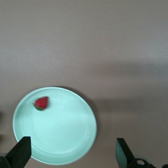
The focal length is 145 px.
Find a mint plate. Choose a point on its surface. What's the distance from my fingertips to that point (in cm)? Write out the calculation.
Where the fingertips would meet: pixel (73, 145), depth ≈ 16.4 cm
Mint plate: pixel (74, 145), depth ≈ 36.9 cm
Ahead = object depth − fingertip depth = 36.9 − 16.4 = 20.5 cm
Right of the fingertips ≈ -1.1 cm
Down from the fingertips ≈ 7.7 cm
Distance = √(ahead² + right² + down²) = √(20.5² + (-1.1)² + 7.7²) = 21.9 cm
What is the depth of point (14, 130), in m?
0.342
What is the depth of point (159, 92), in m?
0.348
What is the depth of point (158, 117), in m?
0.360
